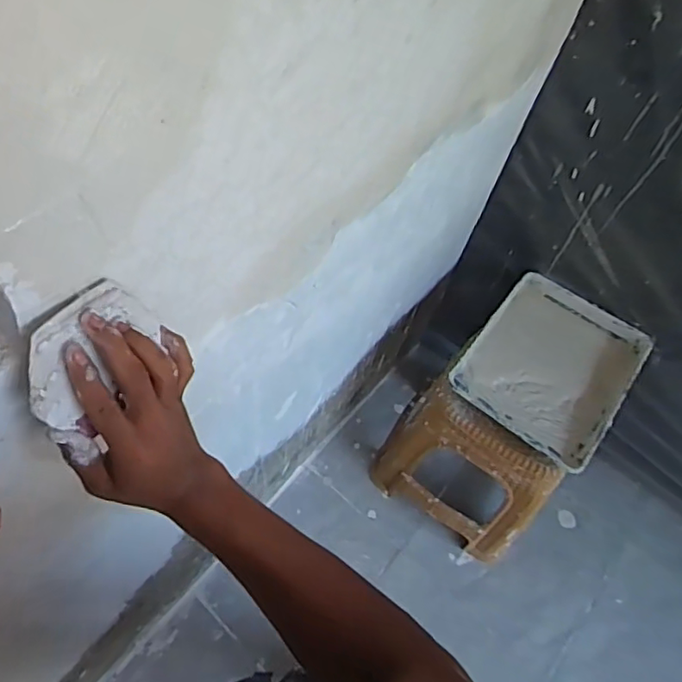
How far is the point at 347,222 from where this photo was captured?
66.1 cm

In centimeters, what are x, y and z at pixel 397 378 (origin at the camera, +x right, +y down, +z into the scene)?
(14.7, 9.7, 163.3)

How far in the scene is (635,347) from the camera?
1196 mm

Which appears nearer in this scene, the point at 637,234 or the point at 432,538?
the point at 637,234

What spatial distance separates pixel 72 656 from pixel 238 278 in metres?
0.740

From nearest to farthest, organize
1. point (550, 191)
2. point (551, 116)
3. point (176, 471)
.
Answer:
point (176, 471), point (551, 116), point (550, 191)

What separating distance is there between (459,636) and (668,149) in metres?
1.057

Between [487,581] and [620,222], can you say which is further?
[487,581]

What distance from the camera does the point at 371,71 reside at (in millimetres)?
489

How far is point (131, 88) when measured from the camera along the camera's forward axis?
0.292 m

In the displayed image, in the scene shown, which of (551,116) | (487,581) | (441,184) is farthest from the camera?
(487,581)

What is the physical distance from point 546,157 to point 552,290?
29.9cm

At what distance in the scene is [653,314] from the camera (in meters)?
1.151

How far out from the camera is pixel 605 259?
3.645 ft

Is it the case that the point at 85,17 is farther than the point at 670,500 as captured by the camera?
No

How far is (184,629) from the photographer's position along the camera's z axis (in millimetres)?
1295

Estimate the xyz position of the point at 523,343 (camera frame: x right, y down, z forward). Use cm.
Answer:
(35.3, -0.1, 118.7)

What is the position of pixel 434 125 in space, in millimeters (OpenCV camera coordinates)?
(111, -259, 687)

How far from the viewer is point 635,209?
106.9 cm

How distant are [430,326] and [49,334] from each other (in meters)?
1.364

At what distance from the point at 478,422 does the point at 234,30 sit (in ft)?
3.024

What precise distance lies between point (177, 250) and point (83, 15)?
20.3 centimetres

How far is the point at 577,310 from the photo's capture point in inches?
48.72
